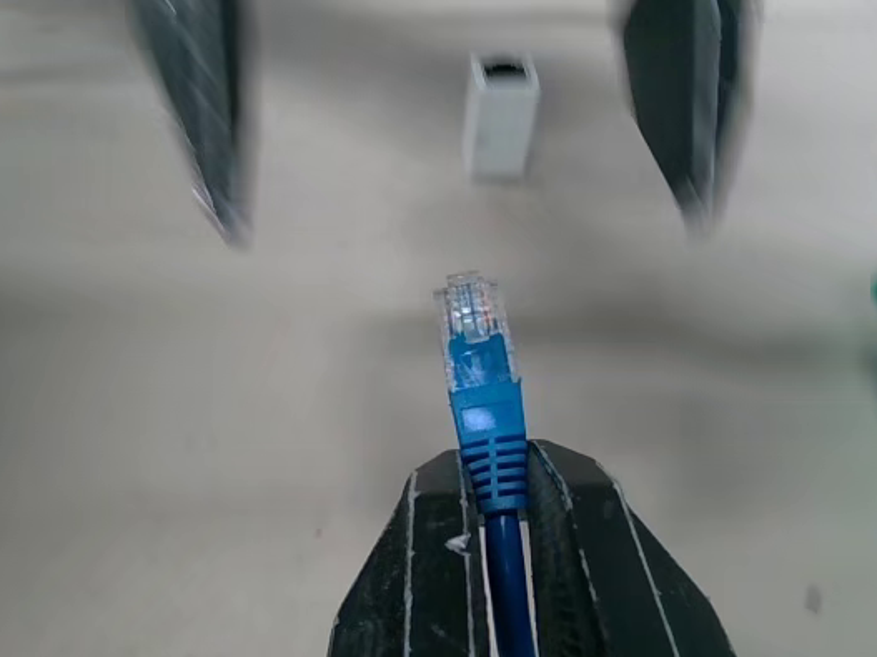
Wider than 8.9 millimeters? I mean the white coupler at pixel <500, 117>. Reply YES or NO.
YES

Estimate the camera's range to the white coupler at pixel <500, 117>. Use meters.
0.195 meters

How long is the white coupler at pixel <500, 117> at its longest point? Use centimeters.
3.6 centimeters

